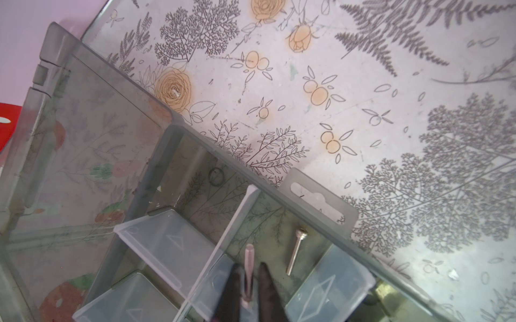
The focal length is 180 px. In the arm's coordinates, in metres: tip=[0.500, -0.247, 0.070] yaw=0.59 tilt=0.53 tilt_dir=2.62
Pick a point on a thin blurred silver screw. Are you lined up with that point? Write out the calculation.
Thin blurred silver screw: pixel (250, 256)
Spot straight below the gripper: (252, 269)
Error right in the image: about -0.002 m
Error up in the image: about 0.005 m
Image right, in the arm's axes = (cos(yaw), sin(yaw)) = (cos(0.59), sin(0.59)) = (0.831, 0.556)
Image up, in the arm's axes = (-sin(yaw), cos(yaw)) = (-0.556, 0.831)
Move = error right * image right + error up * image up = -0.002 * (0.831, 0.556) + 0.005 * (-0.556, 0.831) = (-0.004, 0.003) m
Goal = tip + move = (0.500, -0.247) + (-0.004, 0.003) = (0.496, -0.244) m
Distance to move = sqrt((-0.004)^2 + 0.003^2) = 0.005 m
Lined up (within 0.02 m)? 0.005 < 0.02, so yes
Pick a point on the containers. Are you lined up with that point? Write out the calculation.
Containers: pixel (268, 223)
Spot straight below the gripper: (252, 269)
Error right in the image: about 0.000 m
Error up in the image: about 0.007 m
Image right, in the arm's axes = (cos(yaw), sin(yaw)) = (cos(0.59), sin(0.59)) = (0.831, 0.556)
Image up, in the arm's axes = (-sin(yaw), cos(yaw)) = (-0.556, 0.831)
Move = error right * image right + error up * image up = 0.000 * (0.831, 0.556) + 0.007 * (-0.556, 0.831) = (-0.004, 0.006) m
Goal = tip + move = (0.500, -0.247) + (-0.004, 0.006) = (0.496, -0.241) m
Distance to move = sqrt((-0.004)^2 + 0.006^2) = 0.007 m
Lined up (within 0.02 m)? 0.007 < 0.02, so yes
